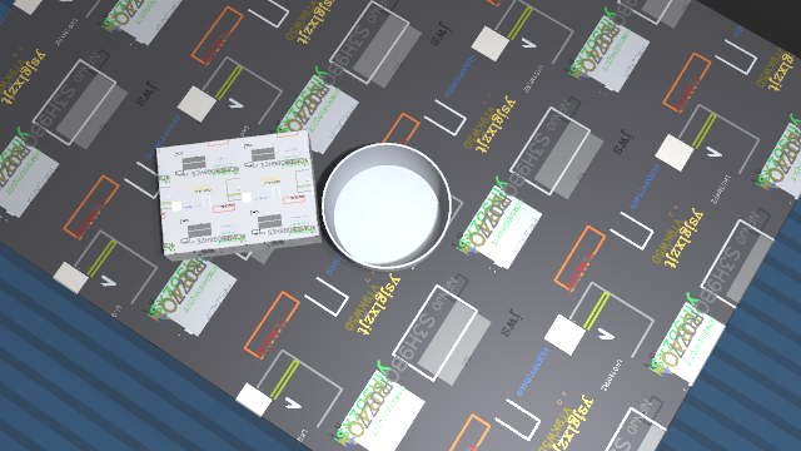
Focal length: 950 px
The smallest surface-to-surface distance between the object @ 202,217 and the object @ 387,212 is 0.008 metres.
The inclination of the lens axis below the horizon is 77 degrees.
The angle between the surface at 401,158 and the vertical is 9 degrees.
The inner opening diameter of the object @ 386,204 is 0.153 metres.
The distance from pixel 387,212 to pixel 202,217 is 0.232 metres.
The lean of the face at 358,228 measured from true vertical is 90 degrees.
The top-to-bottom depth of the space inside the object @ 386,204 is 0.061 metres.
